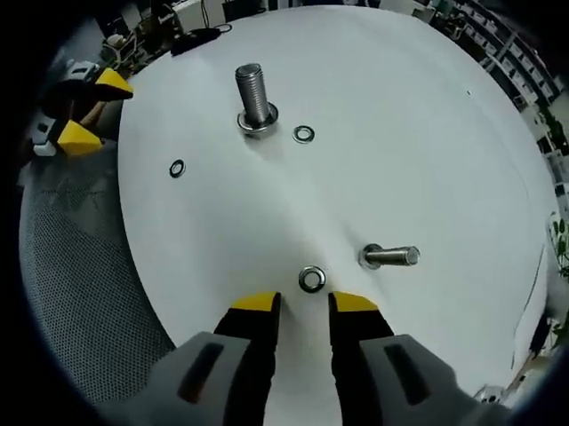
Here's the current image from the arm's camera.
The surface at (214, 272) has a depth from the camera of 132 millimeters.
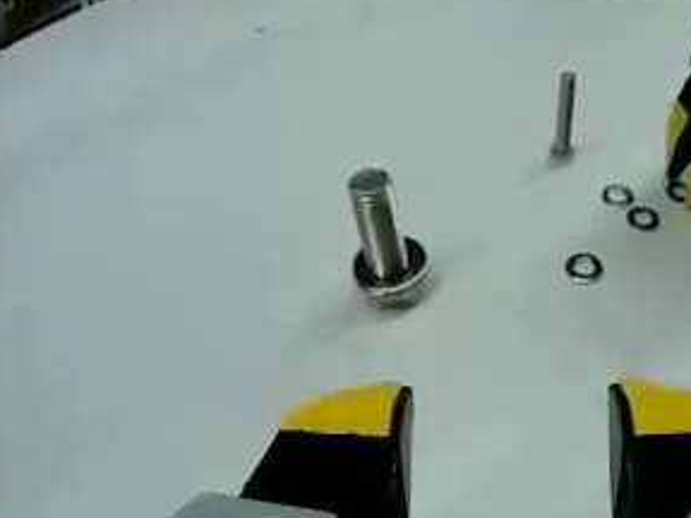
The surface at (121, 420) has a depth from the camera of 236 millimeters.
